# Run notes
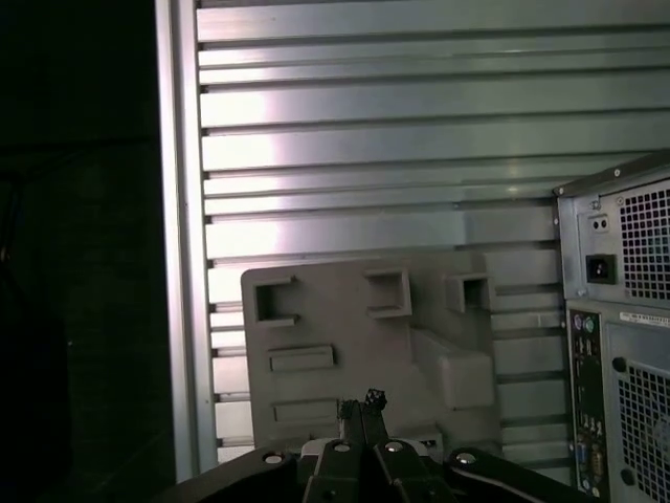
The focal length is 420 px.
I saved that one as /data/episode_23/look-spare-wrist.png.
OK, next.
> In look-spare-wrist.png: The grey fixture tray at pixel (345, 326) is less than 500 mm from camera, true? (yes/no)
yes
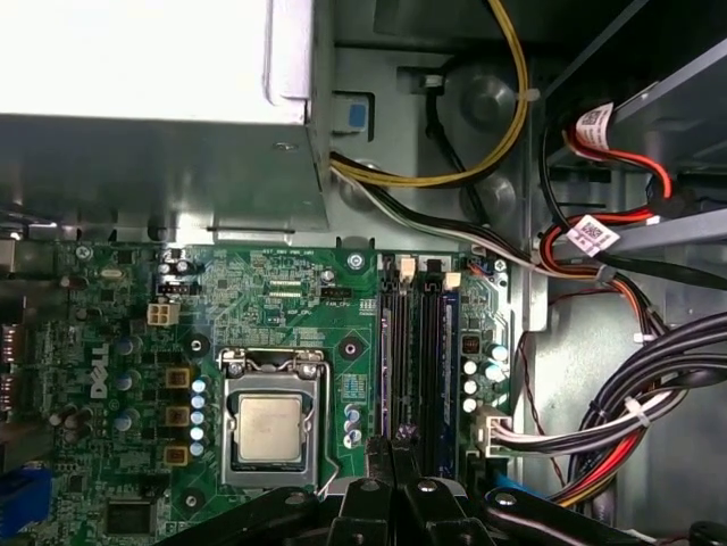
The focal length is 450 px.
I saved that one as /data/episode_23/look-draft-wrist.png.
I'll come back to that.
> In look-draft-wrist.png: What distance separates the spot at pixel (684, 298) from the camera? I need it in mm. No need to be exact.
185
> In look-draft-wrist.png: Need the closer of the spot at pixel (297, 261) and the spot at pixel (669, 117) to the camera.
spot at pixel (669, 117)
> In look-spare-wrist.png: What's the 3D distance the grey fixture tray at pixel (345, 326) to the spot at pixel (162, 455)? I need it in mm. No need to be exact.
1048
